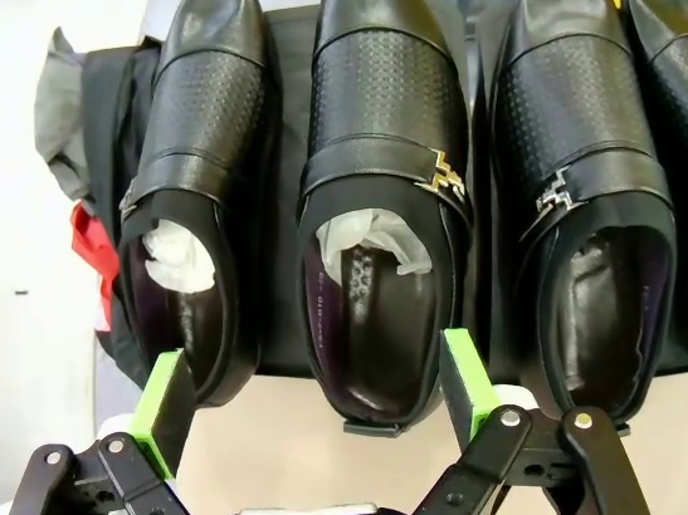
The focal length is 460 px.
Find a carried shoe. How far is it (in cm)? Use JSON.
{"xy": [193, 196], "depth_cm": 21.4}
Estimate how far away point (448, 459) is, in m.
0.323
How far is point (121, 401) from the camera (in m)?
1.395
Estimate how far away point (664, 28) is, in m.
0.192
